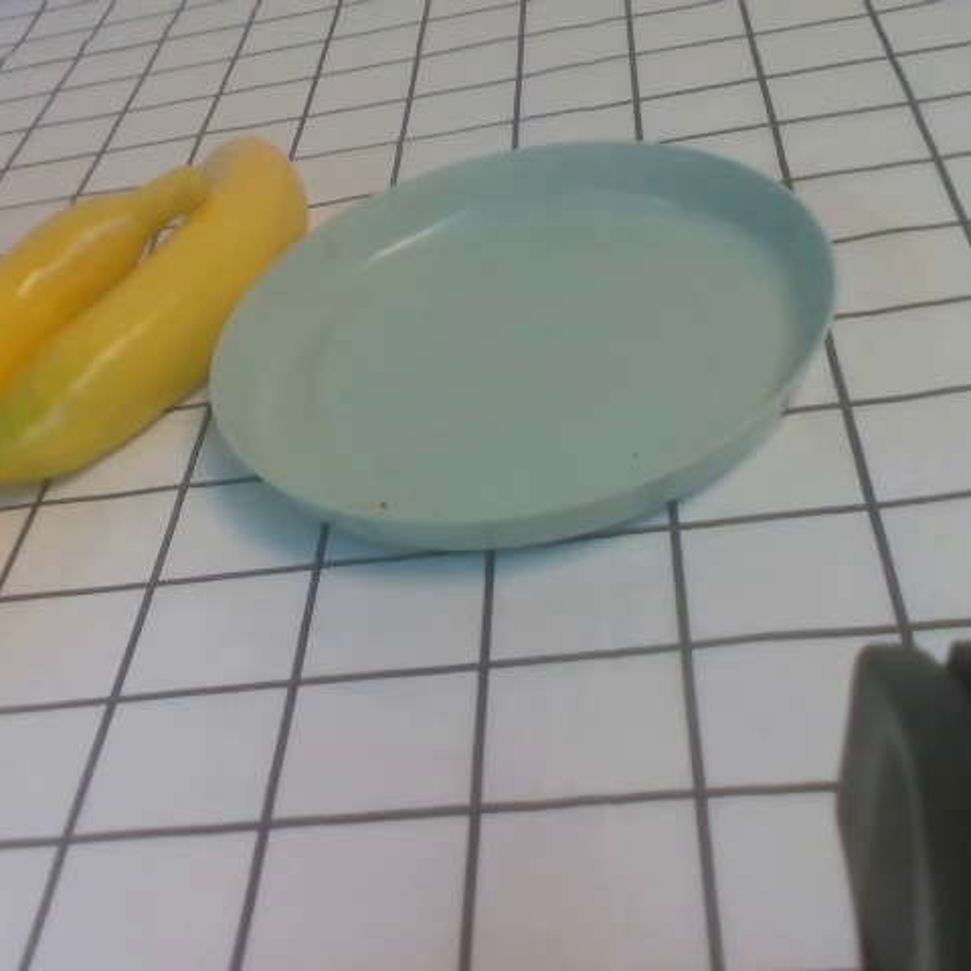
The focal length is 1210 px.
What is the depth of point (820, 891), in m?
0.24
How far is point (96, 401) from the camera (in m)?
0.37
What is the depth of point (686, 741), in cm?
26.8
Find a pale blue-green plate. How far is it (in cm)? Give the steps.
Location: (533, 342)
Opposite edges: (219, 424), (831, 270)
Apparent size = sqrt((831 - 219)^2 + (424 - 270)^2) = 631 px
Actual size: about 18.3 cm
Distance from the camera = focal length * actual size / apparent size = 1210 * 18.3 / 631 = 35.1 cm
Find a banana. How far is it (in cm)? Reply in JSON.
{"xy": [138, 352], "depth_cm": 37.7}
